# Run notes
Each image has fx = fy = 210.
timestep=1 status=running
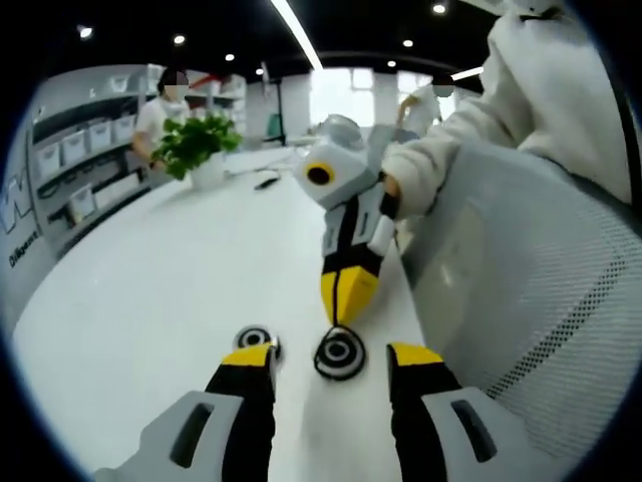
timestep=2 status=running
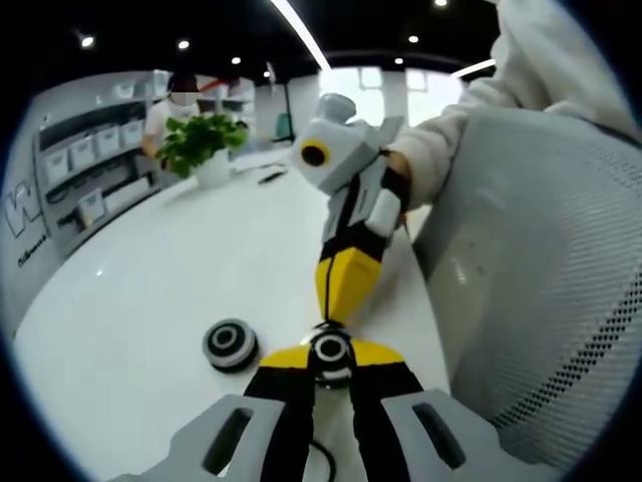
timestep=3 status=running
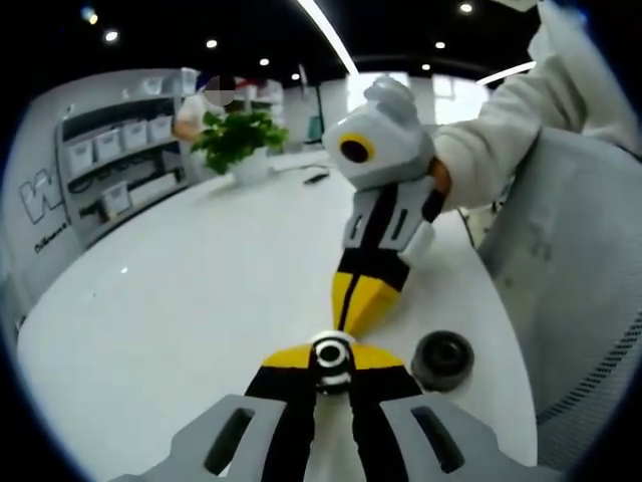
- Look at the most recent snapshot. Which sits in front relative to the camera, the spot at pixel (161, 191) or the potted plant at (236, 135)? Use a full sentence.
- Out of the spot at pixel (161, 191) and the potted plant at (236, 135), closest to the camera is the potted plant at (236, 135).
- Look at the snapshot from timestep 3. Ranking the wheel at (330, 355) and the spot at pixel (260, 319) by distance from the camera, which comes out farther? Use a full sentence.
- As for the wheel at (330, 355) and the spot at pixel (260, 319), the farther away is the spot at pixel (260, 319).
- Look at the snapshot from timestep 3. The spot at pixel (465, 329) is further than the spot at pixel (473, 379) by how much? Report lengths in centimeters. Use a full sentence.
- The camera's distance to the spot at pixel (465, 329) is greater than its distance to the spot at pixel (473, 379) by 4.0 centimeters.
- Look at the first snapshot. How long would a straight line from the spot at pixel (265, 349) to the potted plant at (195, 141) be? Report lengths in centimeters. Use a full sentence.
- The potted plant at (195, 141) lies at a distance from the spot at pixel (265, 349) of about 74.8 centimeters.
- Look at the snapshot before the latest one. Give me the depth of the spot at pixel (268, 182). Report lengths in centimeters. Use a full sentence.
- The camera sees the spot at pixel (268, 182) at a depth of 58.5 centimeters.
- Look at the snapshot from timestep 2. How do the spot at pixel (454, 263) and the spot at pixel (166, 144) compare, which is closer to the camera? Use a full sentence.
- In the depth comparison of the spot at pixel (454, 263) and the spot at pixel (166, 144), the closer one is the spot at pixel (454, 263).
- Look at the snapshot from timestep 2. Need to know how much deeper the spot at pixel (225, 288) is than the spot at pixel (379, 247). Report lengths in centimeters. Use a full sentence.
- From the viewpoint, the spot at pixel (225, 288) is farther than the spot at pixel (379, 247) by approximately 5.8 centimeters.
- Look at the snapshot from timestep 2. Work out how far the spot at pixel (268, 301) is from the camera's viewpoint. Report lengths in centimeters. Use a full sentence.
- Looking through the camera, the spot at pixel (268, 301) is about 18.6 centimeters away.
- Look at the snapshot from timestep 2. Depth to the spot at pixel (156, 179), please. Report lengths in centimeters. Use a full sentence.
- The camera is separated from the spot at pixel (156, 179) by 196.5 centimeters.
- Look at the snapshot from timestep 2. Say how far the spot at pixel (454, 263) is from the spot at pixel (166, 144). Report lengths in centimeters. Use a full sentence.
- A string stretched from the spot at pixel (454, 263) to the spot at pixel (166, 144) would measure 86.2 centimeters.
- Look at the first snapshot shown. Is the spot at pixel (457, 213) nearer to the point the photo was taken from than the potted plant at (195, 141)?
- Yes.
